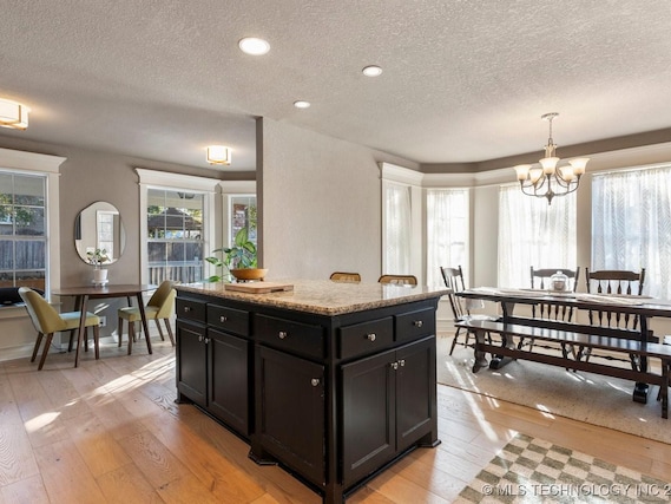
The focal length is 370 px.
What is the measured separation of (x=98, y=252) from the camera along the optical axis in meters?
4.64

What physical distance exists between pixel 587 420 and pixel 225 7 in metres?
3.48

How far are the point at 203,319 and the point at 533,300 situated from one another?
2.85 m

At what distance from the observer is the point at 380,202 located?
4.86 meters

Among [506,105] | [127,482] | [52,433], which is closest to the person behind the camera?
[127,482]

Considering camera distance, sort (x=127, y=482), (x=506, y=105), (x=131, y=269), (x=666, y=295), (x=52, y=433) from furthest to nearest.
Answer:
(x=131, y=269), (x=666, y=295), (x=506, y=105), (x=52, y=433), (x=127, y=482)

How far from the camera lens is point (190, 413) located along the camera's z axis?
8.83ft

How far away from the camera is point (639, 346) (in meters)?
2.98

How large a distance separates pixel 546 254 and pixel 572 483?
358 cm

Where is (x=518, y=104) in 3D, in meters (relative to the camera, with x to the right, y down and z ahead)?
(1.61, -1.31, 3.34)

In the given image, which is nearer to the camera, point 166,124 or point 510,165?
point 166,124

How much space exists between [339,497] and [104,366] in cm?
319

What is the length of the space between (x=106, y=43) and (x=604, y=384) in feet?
15.2

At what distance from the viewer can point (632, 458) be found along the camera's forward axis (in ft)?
7.22

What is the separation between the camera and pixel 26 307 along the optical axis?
12.6 feet

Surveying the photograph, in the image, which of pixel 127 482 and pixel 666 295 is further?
pixel 666 295

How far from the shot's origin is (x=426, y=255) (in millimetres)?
5710

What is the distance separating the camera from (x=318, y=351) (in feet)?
5.67

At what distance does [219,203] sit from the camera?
5877mm

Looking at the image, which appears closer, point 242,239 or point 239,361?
point 239,361

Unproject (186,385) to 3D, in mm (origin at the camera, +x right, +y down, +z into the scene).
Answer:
(-1120, 1001, 2737)

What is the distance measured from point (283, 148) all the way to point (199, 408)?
2478 mm

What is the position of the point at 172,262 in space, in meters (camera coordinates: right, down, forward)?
(-2.45, 0.16, 5.47)
